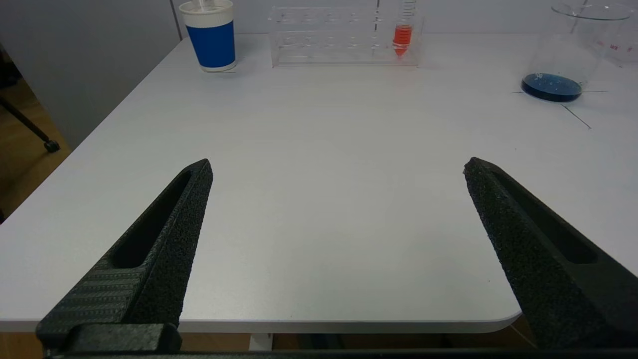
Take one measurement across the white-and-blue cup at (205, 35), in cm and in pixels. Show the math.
Physical size ~ 6.4 cm
Edge pixels: (190, 37), (233, 34)
Apparent size = sqrt((233 - 190)**2 + (37 - 34)**2) = 43 px
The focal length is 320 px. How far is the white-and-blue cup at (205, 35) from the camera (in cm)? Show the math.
Distance from the camera = focal length * physical size / apparent size = 320 * 6.4 / 43 = 47.6 cm
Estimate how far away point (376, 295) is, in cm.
22.2
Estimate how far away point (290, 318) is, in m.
0.210
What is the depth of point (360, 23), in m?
0.546
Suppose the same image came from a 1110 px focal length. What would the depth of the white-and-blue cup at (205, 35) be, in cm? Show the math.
Distance from the camera = focal length * physical size / apparent size = 1110 * 6.4 / 43 = 165.2 cm
